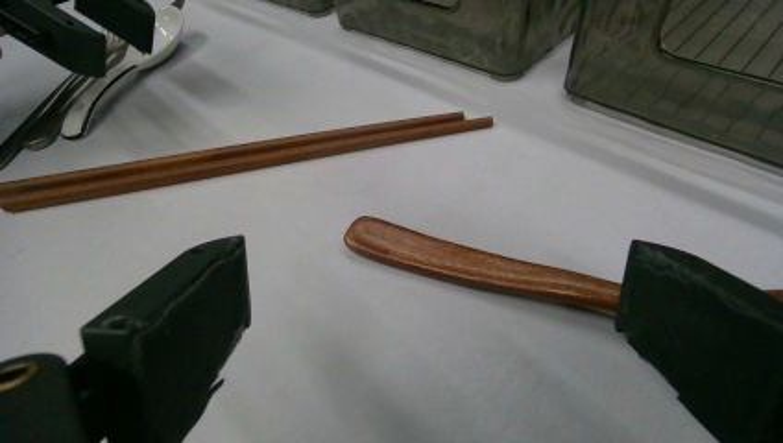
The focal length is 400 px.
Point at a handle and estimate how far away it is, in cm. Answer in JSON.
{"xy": [427, 255], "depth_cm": 14.4}
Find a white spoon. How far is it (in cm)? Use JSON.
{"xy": [108, 87], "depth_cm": 26.0}
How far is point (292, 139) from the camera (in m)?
0.203
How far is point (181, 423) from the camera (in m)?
0.061
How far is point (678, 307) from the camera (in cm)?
7.0
